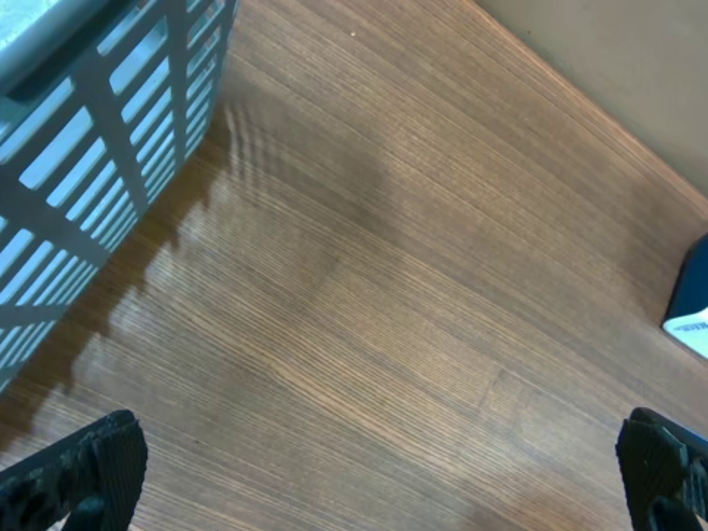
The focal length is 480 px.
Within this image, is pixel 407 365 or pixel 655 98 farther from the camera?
pixel 655 98

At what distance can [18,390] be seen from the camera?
308mm

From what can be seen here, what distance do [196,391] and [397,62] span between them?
31.0 centimetres

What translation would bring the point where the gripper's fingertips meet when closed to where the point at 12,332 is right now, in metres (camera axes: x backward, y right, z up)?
(-0.121, -0.153, 0.005)

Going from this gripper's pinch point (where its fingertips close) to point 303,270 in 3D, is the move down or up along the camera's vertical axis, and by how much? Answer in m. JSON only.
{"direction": "up", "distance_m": 0.030}

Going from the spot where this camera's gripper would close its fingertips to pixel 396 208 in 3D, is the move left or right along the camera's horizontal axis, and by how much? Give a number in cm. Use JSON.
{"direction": "right", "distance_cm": 3.0}

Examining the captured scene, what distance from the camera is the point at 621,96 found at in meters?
0.448

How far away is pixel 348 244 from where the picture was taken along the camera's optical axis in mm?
378

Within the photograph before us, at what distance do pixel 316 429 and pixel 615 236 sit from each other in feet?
1.085

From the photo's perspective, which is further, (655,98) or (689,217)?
(689,217)

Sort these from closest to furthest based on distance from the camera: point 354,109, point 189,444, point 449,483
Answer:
point 189,444
point 449,483
point 354,109

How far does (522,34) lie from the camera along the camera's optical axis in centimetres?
44.9

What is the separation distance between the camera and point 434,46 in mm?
425

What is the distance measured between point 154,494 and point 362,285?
0.200 meters

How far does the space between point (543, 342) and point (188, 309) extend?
0.292m

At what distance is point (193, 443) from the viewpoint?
0.329 meters

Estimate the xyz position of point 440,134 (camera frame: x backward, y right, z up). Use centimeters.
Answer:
(-41.3, 7.5, 11.4)

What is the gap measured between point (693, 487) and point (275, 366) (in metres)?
0.303

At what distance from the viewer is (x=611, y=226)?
44.7cm

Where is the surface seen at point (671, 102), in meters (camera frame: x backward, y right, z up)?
(-0.424, 0.296, 0.152)

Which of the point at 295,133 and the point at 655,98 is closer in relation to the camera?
the point at 295,133

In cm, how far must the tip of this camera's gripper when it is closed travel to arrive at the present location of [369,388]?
27.6

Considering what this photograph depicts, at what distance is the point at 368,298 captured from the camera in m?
0.375

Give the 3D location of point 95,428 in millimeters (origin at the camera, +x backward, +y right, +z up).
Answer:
(-85, -45, -28)

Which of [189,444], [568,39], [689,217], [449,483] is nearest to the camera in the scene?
[189,444]

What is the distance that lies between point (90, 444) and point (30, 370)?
28.2cm

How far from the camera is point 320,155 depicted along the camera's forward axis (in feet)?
1.254
